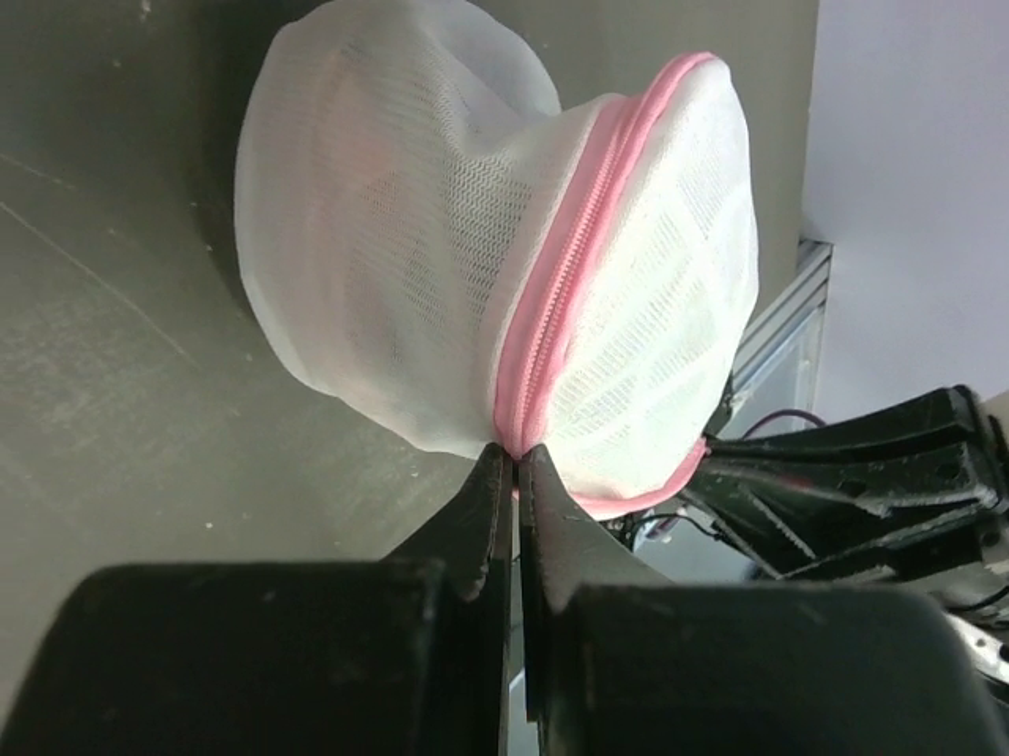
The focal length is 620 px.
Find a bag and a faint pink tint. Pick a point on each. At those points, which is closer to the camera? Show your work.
Bag: at (475, 235), depth ≈ 13.4 cm
Faint pink tint: at (371, 174), depth ≈ 15.6 cm
Comparison: 13.4 < 15.6
Closer to the camera: bag
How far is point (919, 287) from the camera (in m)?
0.625
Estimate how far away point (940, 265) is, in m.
0.596
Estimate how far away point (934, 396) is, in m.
0.250
